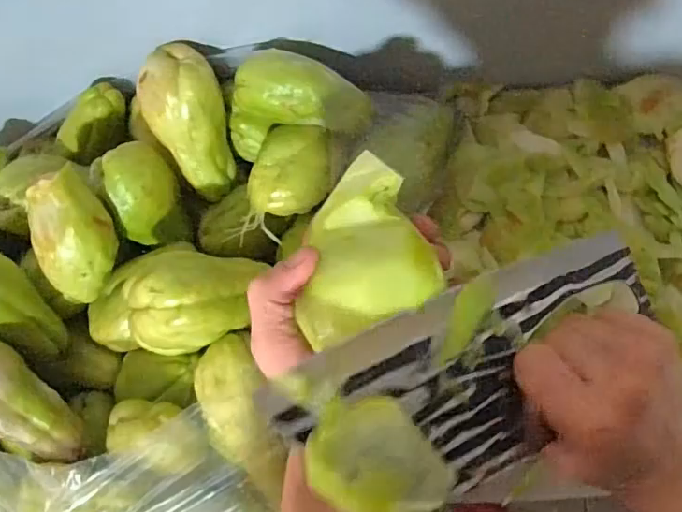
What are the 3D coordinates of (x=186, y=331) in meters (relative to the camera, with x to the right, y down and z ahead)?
(-0.109, 0.049, 0.390)

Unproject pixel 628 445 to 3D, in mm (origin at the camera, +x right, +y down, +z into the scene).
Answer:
(126, 81, 220)

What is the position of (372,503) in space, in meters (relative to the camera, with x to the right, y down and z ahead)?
(0.010, 0.095, 0.207)

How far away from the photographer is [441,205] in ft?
1.63

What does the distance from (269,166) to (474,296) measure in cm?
23.4

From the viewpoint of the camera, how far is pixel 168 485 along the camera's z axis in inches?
14.47

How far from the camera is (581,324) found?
26.2 centimetres

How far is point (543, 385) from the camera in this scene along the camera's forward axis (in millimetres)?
236

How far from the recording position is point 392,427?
0.724 ft

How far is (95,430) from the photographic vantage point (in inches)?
17.07

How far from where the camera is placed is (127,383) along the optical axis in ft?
1.48

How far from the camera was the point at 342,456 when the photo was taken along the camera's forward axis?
0.21 m

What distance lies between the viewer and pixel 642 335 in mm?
246
